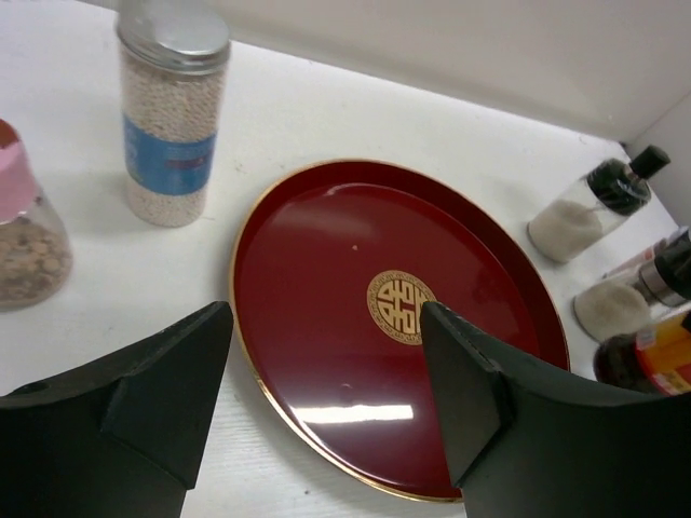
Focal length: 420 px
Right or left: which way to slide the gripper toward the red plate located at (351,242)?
Right, no doubt.

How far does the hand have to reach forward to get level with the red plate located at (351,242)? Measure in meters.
0.175 m ahead.

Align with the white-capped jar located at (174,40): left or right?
Easy: left.

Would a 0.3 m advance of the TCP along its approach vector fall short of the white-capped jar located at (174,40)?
No.

